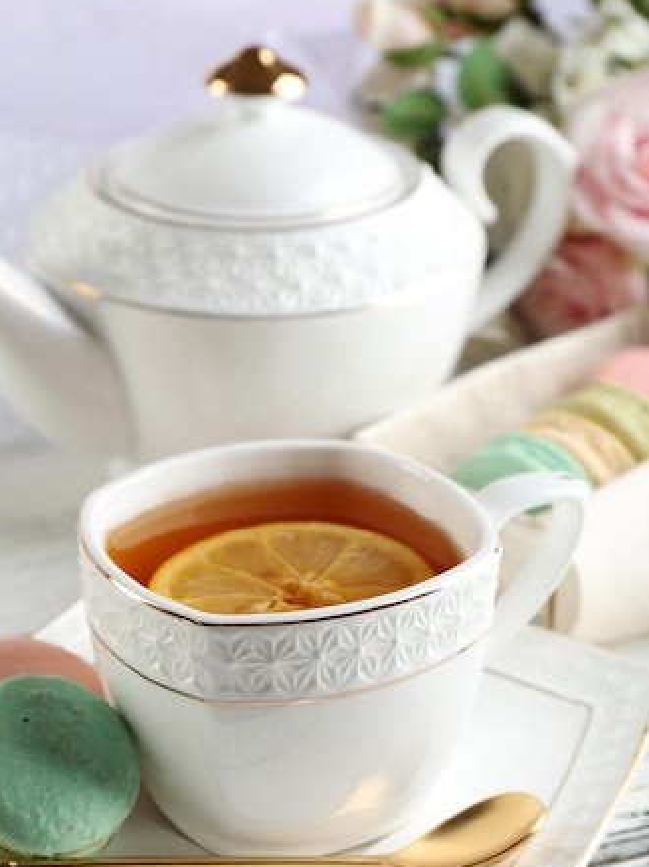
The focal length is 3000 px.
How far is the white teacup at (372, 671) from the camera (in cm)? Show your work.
Endpoints: (78, 537), (580, 537)
True size ≈ 10.3 cm
Size in pixels = 580 - 78 = 502 px
Distance = focal length × true size / size in pixels = 3000 × 10.3 / 502 = 61.6 cm
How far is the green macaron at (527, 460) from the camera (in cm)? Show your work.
Endpoints: (451, 477), (583, 467)
True size ≈ 3.2 cm
Size in pixels = √((583 - 451)² + (477 - 467)²) = 132 px
Distance = focal length × true size / size in pixels = 3000 × 3.2 / 132 = 72.7 cm
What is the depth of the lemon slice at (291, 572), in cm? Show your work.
Endpoints: (149, 587), (429, 563)
True size ≈ 6.0 cm
Size in pixels = √((429 - 149)² + (587 - 563)²) = 281 px
Distance = focal length × true size / size in pixels = 3000 × 6.0 / 281 = 64.1 cm
